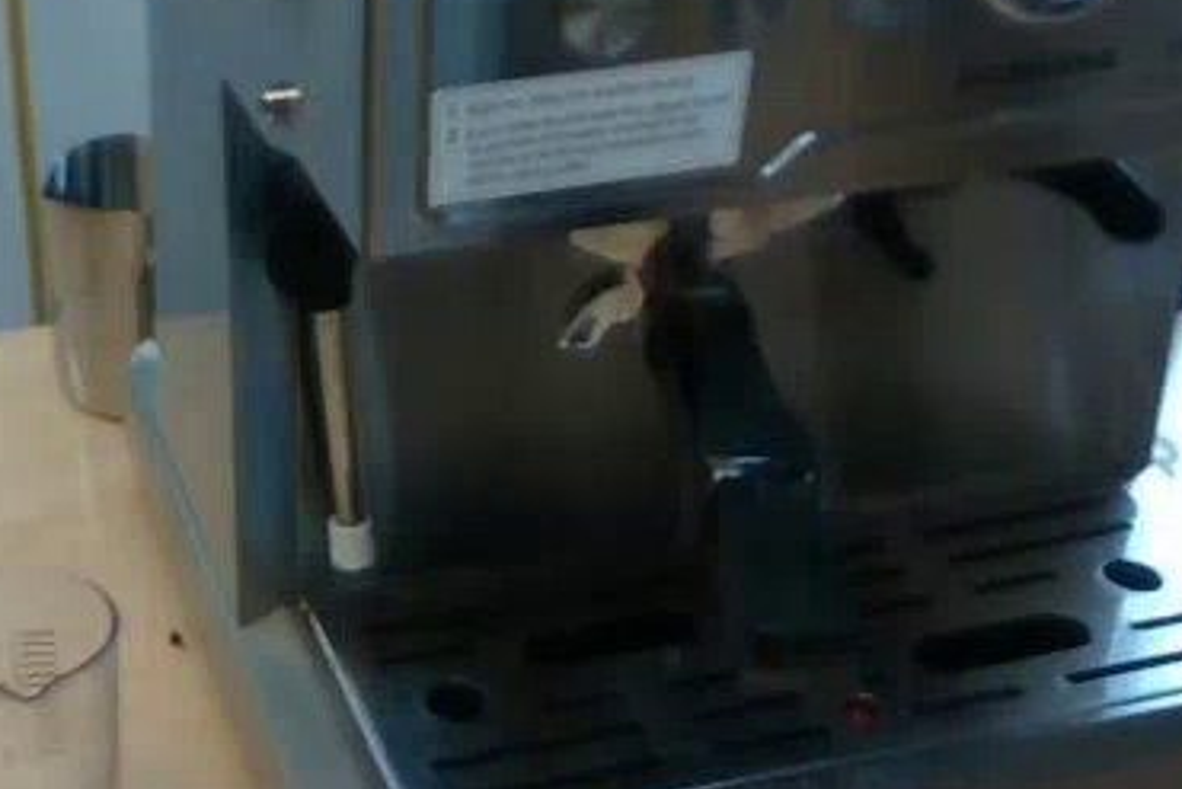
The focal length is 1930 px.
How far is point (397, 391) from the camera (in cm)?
54.1
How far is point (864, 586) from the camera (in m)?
0.593
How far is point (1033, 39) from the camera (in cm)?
40.7
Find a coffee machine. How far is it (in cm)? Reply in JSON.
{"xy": [685, 241], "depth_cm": 44.7}
